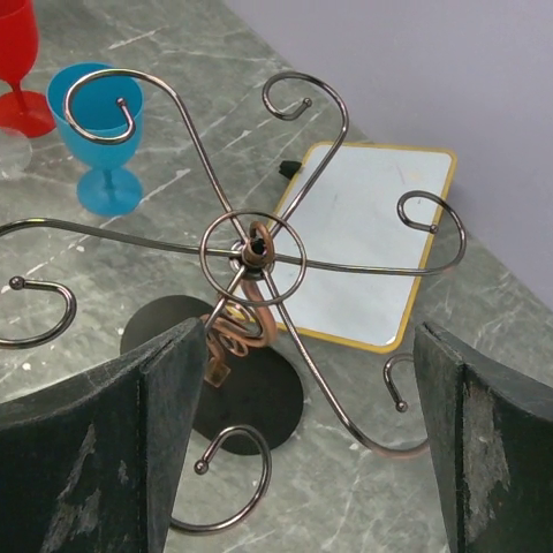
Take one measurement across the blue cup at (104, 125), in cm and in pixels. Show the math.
Physical size ≈ 18.1 cm
Opposite edges: (84, 62), (131, 211)
Size in pixels = √((131 − 84)² + (211 − 62)²) = 156 px
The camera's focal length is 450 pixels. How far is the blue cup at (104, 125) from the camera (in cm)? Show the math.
Depth = focal length × physical size ÷ size in pixels = 450 × 18.1 ÷ 156 = 52.2 cm
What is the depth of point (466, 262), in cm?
70.6
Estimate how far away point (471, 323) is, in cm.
66.3
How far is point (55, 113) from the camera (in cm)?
41.1
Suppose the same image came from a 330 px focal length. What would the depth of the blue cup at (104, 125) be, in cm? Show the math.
Depth = focal length × physical size ÷ size in pixels = 330 × 18.1 ÷ 156 = 38.3 cm
